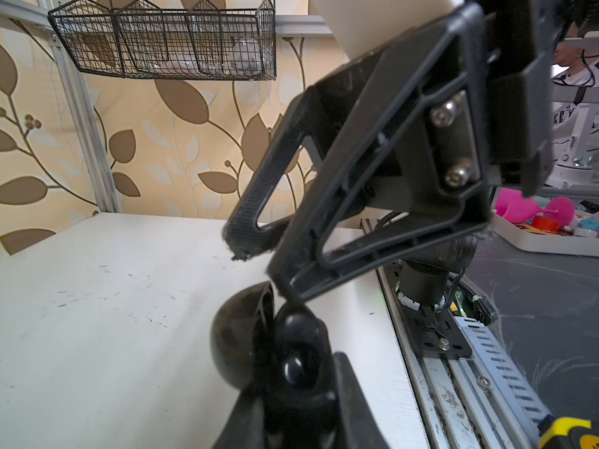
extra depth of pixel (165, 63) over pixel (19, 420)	25 centimetres
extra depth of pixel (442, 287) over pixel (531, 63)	27 centimetres
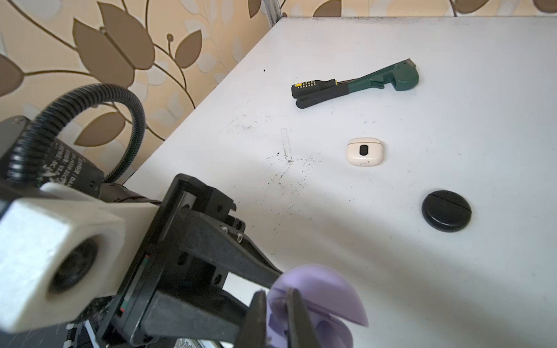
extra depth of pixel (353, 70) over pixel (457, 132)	15 centimetres
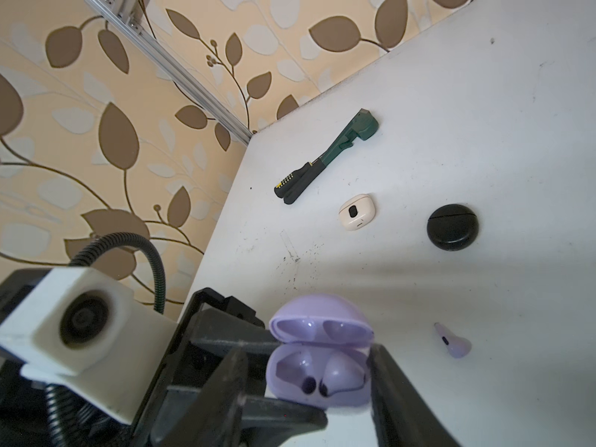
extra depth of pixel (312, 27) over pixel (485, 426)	36 centimetres
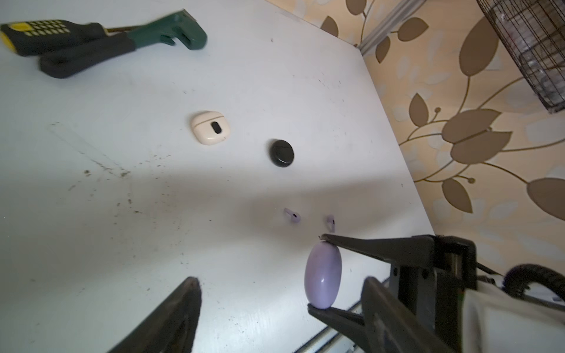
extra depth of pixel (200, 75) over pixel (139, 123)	8 centimetres
